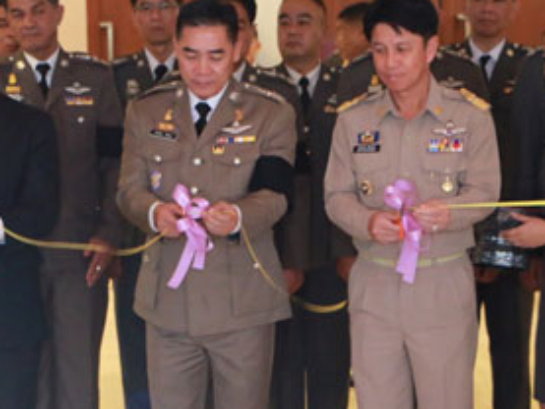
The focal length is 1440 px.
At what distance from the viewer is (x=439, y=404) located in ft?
13.9

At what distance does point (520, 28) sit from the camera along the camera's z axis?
9.87 meters

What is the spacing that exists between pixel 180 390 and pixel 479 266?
1.48 metres

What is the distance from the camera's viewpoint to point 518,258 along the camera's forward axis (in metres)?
4.78

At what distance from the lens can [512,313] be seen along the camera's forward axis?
18.3 feet

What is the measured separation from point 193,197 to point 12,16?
4.29 ft

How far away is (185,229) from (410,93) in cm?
76

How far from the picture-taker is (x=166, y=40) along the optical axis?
18.7 ft

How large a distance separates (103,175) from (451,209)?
65.6 inches

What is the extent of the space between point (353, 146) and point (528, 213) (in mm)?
591

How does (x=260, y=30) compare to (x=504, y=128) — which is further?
(x=260, y=30)

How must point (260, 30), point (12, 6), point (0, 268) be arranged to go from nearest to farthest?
point (0, 268), point (12, 6), point (260, 30)

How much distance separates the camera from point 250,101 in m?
4.40

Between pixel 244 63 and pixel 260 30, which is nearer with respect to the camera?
pixel 244 63

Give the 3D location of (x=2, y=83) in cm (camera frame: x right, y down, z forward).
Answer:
(-98, -44, 523)

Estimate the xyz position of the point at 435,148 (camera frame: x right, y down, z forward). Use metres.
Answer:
(0.47, -0.16, 4.20)

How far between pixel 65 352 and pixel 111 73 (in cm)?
104

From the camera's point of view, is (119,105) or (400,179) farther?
(119,105)

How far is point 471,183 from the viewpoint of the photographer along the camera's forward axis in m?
4.20

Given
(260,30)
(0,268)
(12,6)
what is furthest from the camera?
(260,30)

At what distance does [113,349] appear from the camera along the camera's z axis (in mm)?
8779

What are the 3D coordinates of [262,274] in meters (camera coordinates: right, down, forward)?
(-0.03, 0.21, 4.33)

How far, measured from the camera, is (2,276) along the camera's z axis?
162 inches
